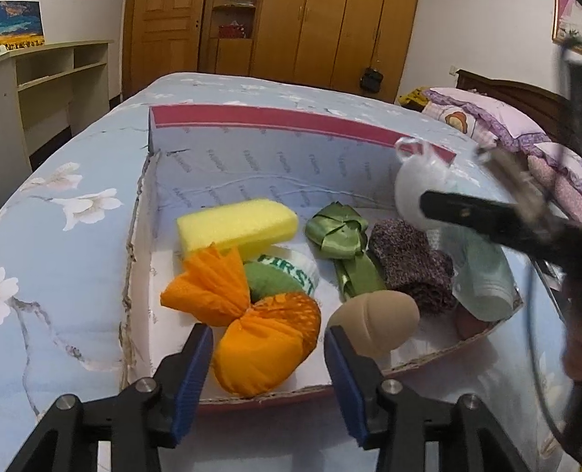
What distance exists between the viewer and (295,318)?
0.373 feet

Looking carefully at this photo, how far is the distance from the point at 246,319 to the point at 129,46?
11.661 feet

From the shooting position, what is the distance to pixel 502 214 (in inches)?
3.71

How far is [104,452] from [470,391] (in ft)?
0.786

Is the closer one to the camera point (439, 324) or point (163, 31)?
point (439, 324)

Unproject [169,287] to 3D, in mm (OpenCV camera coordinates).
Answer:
(-49, 20, 105)

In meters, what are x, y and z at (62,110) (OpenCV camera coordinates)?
(-1.575, -0.947, 1.350)

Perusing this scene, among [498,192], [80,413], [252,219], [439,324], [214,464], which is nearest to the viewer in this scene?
[80,413]

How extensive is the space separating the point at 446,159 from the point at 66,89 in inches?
88.13

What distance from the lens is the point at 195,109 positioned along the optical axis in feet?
0.543

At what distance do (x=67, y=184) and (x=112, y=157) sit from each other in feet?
0.253

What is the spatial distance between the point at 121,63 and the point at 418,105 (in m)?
3.091

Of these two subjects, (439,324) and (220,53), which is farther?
(220,53)

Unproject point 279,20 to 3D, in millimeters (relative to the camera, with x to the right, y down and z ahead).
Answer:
(-52, -2067, 2100)

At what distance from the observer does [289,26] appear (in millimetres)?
2152

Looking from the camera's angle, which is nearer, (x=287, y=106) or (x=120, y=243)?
(x=120, y=243)

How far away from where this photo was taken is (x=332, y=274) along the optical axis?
0.677ft

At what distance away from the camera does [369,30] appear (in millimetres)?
2258

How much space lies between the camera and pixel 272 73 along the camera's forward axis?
8.030 feet

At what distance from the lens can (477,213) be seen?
115 mm

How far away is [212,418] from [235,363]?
0.054 metres

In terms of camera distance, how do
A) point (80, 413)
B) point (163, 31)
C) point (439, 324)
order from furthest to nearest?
1. point (163, 31)
2. point (439, 324)
3. point (80, 413)

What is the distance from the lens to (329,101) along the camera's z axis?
0.930 meters
